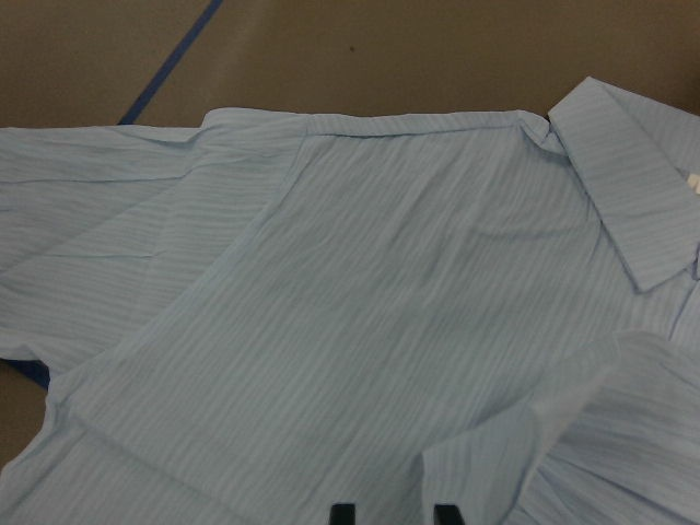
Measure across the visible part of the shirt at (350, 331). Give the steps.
Physical span ≈ 22.9 cm
Edge pixels: (350, 117), (350, 500)
Span in pixels = 500 - 117 = 383 px
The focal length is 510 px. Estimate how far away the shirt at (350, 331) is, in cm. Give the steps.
Distance from the camera = focal length · physical span / span in pixels = 510 · 22.9 / 383 = 30.5 cm
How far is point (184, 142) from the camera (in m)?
0.344
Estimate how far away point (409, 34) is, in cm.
35.8
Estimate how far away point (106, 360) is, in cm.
29.3
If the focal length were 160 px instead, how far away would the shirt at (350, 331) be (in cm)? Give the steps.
Distance from the camera = focal length · physical span / span in pixels = 160 · 22.9 / 383 = 9.6 cm
